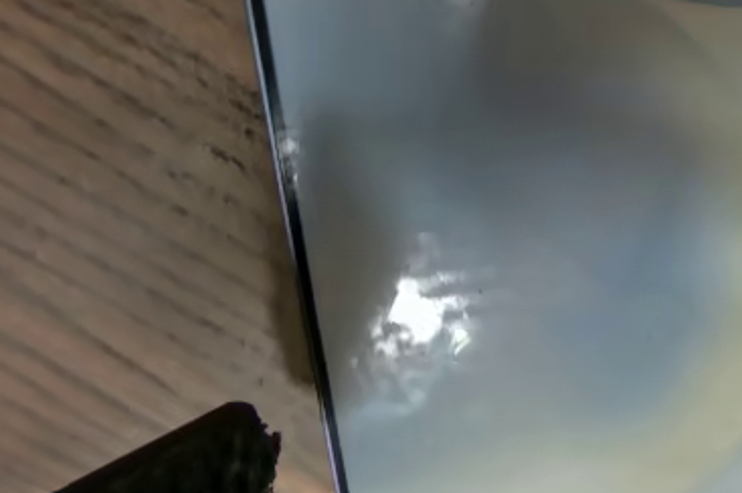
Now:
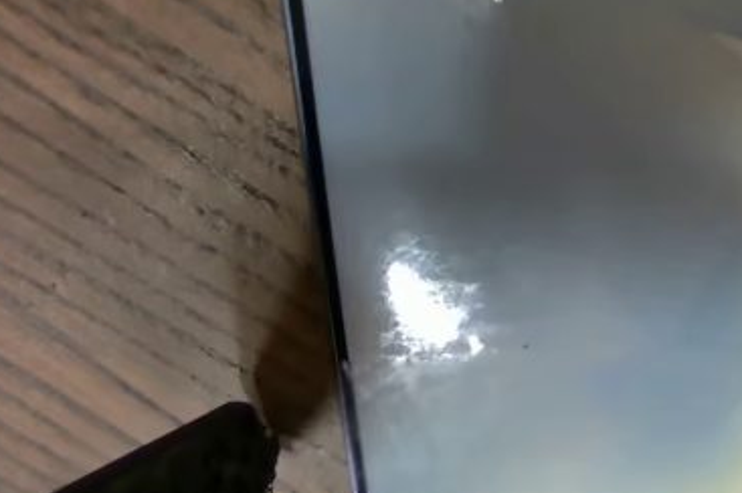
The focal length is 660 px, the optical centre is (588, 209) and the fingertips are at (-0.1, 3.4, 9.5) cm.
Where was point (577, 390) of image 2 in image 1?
[531, 332]
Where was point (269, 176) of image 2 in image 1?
[236, 139]
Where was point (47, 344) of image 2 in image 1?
[28, 309]
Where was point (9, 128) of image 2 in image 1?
out of view
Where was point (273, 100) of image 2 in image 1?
[236, 65]
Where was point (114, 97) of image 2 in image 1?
[84, 66]
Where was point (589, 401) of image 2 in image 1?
[543, 342]
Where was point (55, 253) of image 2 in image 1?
[34, 220]
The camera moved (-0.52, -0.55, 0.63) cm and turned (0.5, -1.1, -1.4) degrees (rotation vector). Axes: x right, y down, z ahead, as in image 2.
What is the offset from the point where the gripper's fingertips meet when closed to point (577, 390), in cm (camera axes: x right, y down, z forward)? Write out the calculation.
Same point in image 1: (531, 332)
Lens distortion: small
With the camera's turn undone = (531, 332) rotated by (-0.5, 1.1, 1.4) degrees = (541, 337)
Shift in y = 337 − 390 = -53 px
Pixels from centre = 337 − 209 = 128 px
Depth = (focal length × move down − pixels from centre × move ahead) / shift = (660 × (-0.55) − 128 × 0.63) / (-53) = (-363 − 80.64) / (-53) = -443.64 / (-53) = 8.4 cm
Right of the camera = (x − centre x) × depth / focal length = (577 − 588) × 8.4 / 660 = -0.1 cm
Down from the camera = (y − centre y) × depth / focal length = (390 − 209) × 8.4 / 660 = 2.3 cm
Offset = (right, down, depth) − fingertips = (-0.1, 2.3, 8.4) − (-0.1, 3.4, 9.5) = (0.0, -1.1, -1.1) cm
Would closing now pinch that exact spot? maybe
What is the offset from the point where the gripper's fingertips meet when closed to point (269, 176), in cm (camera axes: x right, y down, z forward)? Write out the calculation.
Same point in image 1: (236, 139)
Lens distortion: small
With the camera's turn undone = (236, 139) rotated by (-0.5, 1.1, 1.4) degrees = (254, 137)
Shift in y = 137 − 176 = -39 px
Pixels from centre = 137 − 209 = -72 px
Depth = (focal length × move down − pixels from centre × move ahead) / shift = (660 × (-0.55) − (-72) × 0.63) / (-39) = (-363 − (-45.36)) / (-39) = -317.64 / (-39) = 8.1 cm
Right of the camera = (x − centre x) × depth / focal length = (269 − 588) × 8.1 / 660 = -3.9 cm
Down from the camera = (y − centre y) × depth / focal length = (176 − 209) × 8.1 / 660 = -0.4 cm
Offset = (right, down, depth) − fingertips = (-3.9, -0.4, 8.1) − (-0.1, 3.4, 9.5) = (-3.8, -3.8, -1.4) cm
Would closing now pinch that exact spot? no
